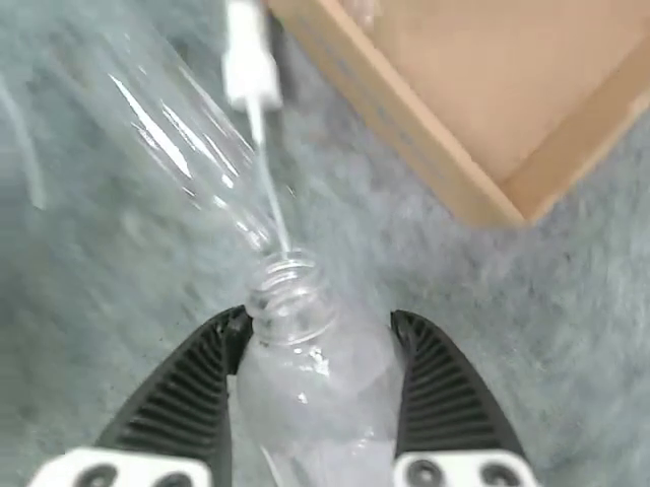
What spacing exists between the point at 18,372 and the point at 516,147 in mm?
265

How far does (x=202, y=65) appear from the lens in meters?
0.217

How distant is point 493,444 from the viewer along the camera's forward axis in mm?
82

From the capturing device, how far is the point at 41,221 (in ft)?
0.691

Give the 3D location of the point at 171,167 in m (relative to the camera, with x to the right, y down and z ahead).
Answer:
(-0.078, -0.036, 0.217)

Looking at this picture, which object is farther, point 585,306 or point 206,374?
point 585,306

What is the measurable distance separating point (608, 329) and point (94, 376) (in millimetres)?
257

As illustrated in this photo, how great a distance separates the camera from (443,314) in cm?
23.1

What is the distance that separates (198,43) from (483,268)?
178 millimetres

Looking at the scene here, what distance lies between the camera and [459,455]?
0.261 ft

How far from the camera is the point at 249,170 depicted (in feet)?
0.721

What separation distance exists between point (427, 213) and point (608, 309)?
0.111m

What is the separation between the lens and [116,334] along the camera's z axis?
21.2 cm

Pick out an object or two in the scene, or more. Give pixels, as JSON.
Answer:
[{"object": "bottle", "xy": [307, 402]}]

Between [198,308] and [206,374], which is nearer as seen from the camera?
[206,374]

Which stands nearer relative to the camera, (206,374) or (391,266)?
(206,374)

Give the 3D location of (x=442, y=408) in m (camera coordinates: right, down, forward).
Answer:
(0.022, 0.033, 0.093)

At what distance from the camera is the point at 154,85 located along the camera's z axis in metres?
0.217
